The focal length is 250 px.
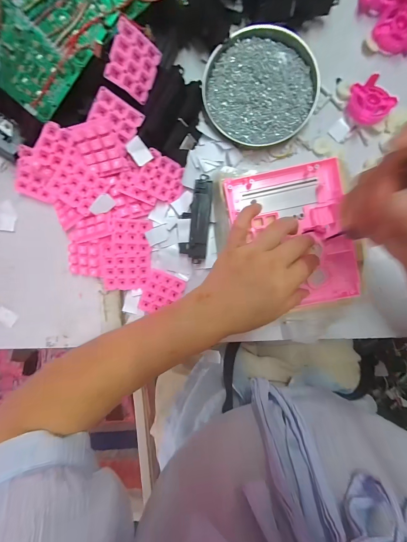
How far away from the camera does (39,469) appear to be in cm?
18.8

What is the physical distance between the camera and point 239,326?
240 millimetres

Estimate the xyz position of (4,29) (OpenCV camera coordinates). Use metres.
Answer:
(-0.208, -0.253, 0.261)

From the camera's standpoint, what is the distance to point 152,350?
0.767 ft

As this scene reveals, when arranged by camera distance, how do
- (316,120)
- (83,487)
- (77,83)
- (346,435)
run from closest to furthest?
(83,487) < (346,435) < (77,83) < (316,120)

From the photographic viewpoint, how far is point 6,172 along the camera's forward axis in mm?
344

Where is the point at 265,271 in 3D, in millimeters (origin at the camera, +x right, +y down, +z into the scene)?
(60, 0, 239)

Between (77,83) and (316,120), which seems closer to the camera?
(77,83)

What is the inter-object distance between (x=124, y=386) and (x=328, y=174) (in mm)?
319

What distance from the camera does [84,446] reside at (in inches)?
8.95

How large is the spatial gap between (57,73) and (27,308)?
29.8 centimetres

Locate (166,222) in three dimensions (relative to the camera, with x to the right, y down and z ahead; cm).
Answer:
(-5.0, -6.5, 33.7)

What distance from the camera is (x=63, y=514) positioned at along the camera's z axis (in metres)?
0.170

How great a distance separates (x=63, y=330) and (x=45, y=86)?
30.0cm

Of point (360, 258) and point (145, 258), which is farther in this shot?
point (145, 258)

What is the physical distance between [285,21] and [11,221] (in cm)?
43.3

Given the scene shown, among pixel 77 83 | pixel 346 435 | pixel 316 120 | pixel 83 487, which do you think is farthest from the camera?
pixel 316 120

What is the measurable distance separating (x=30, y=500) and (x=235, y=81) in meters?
0.442

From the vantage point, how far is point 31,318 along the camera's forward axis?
14.03 inches

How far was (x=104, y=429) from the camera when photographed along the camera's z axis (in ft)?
2.957

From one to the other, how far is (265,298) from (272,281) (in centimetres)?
1.7

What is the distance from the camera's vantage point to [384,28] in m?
0.296

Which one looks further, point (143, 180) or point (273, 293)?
point (143, 180)
